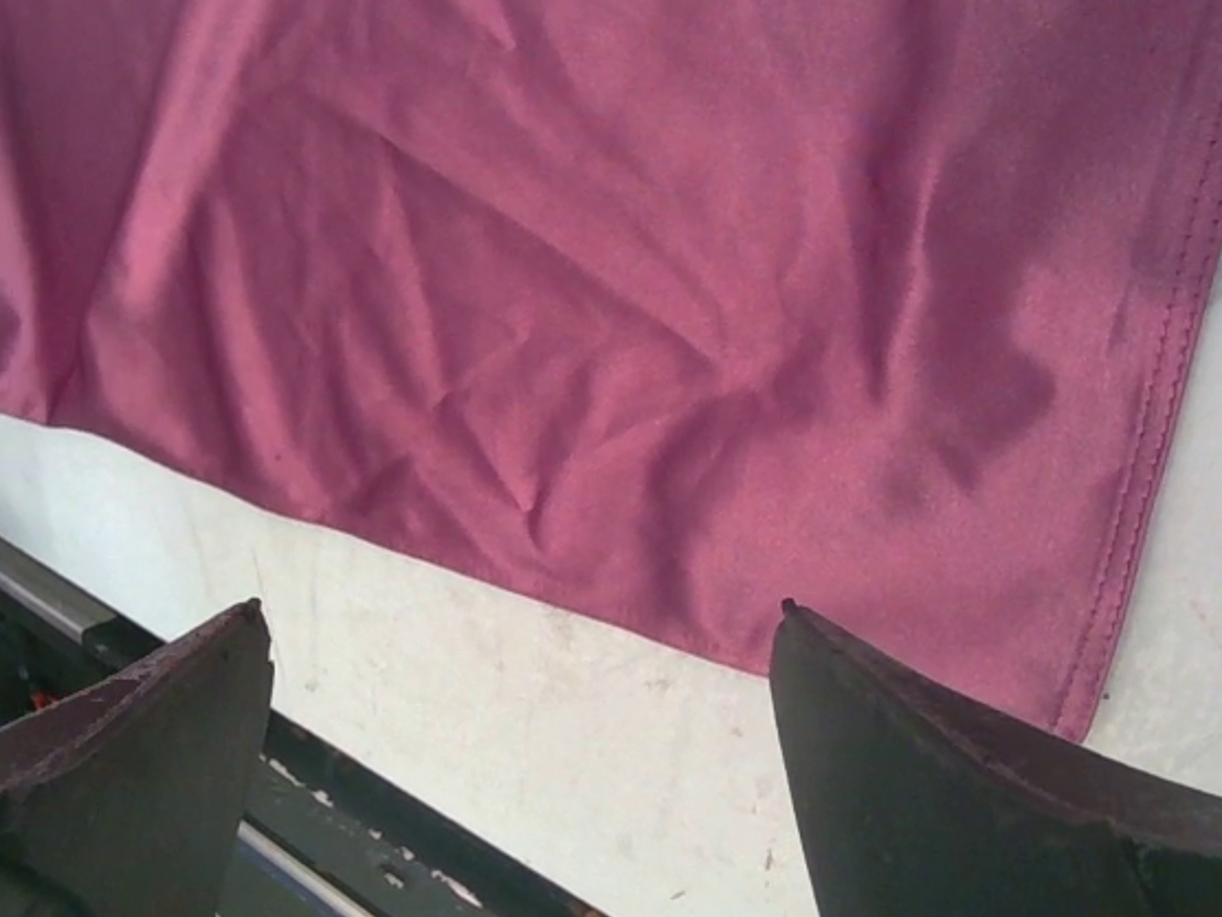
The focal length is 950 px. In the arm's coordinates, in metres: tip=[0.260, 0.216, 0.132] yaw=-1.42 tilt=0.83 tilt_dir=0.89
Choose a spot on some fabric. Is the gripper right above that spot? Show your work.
Fabric: pixel (660, 293)
Where the gripper would land: (799, 460)
Error right in the image: about -0.042 m
Error up in the image: about 0.039 m
Image right, in the arm's axes = (cos(yaw), sin(yaw)) = (cos(-1.42), sin(-1.42)) = (0.150, -0.989)
Image up, in the arm's axes = (-sin(yaw), cos(yaw)) = (0.989, 0.150)
Move = error right * image right + error up * image up = -0.042 * (0.150, -0.989) + 0.039 * (0.989, 0.150) = (0.032, 0.047) m
Goal = tip + move = (0.260, 0.216) + (0.032, 0.047) = (0.292, 0.263) m
Length of the move = sqrt(0.032^2 + 0.047^2) = 0.057 m
Lined up (within 0.02 m)? 0.057 >= 0.02, so no
